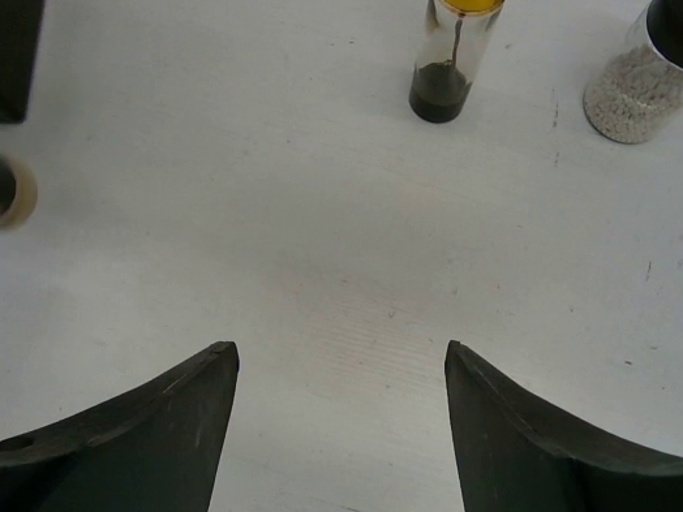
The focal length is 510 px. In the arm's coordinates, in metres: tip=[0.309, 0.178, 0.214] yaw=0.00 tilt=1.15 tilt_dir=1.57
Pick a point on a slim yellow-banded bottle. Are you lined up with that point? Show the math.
Slim yellow-banded bottle: pixel (463, 5)
Spot straight below the gripper: (350, 402)
Error right in the picture ~ 0.061 m
Error up in the picture ~ 0.201 m
Picture right, in the arm's axes = (cos(yaw), sin(yaw)) = (cos(0.00), sin(0.00)) = (1.000, 0.000)
Picture up, in the arm's axes = (-sin(yaw), cos(yaw)) = (0.000, 1.000)
Move = error right * picture right + error up * picture up = 0.061 * (1.000, 0.000) + 0.201 * (0.000, 1.000) = (0.061, 0.201) m
Goal = tip + move = (0.309, 0.178) + (0.061, 0.201) = (0.370, 0.379) m
Length of the move = sqrt(0.061**2 + 0.201**2) = 0.210 m
Lined up (within 0.02 m)? 0.210 >= 0.02, so no
